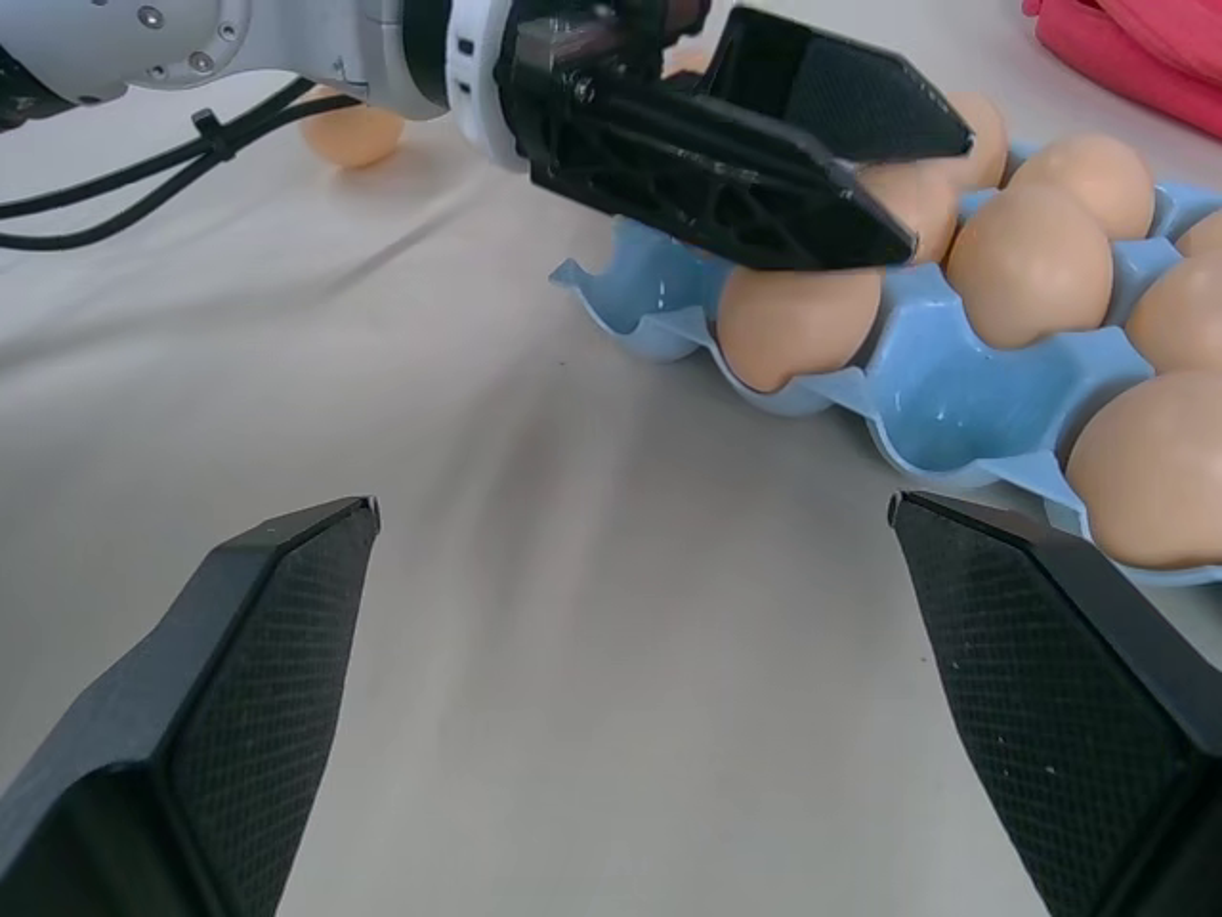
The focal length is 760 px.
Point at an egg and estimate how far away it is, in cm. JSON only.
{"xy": [787, 325], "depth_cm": 19.0}
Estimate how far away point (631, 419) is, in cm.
22.4
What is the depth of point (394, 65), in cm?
19.1
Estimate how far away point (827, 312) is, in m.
0.188
